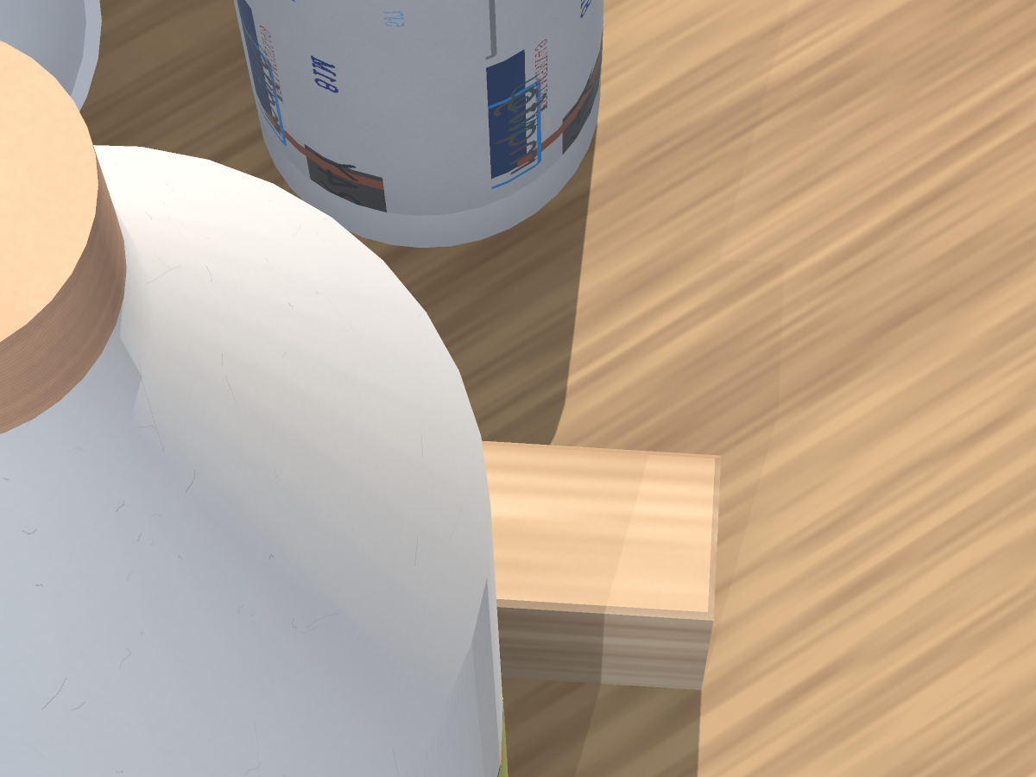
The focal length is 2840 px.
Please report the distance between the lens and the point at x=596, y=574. 48.8 cm
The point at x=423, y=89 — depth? 50.0 cm
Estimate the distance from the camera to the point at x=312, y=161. 54.1 cm
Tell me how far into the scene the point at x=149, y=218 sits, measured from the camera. 25.6 cm
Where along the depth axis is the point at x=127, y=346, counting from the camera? 23.8 cm
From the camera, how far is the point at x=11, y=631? 25.0 cm
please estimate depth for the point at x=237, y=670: 26.3 cm
